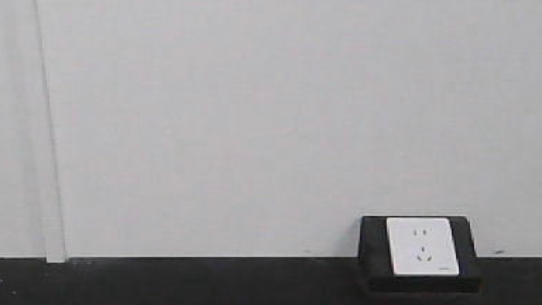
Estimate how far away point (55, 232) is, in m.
0.974
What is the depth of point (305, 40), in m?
0.875
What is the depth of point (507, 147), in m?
0.946
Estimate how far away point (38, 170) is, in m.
0.941
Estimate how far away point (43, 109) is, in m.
0.900
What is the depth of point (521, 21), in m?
0.870
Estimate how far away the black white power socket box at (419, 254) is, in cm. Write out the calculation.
Actual span ~ 10.6 cm
Edges: (419, 216), (419, 292)
Apparent span = 292 - 216 = 76 px
Focal length ~ 690 px
Distance from the camera = focal length * actual span / apparent span = 690 * 10.6 / 76 = 96.2 cm
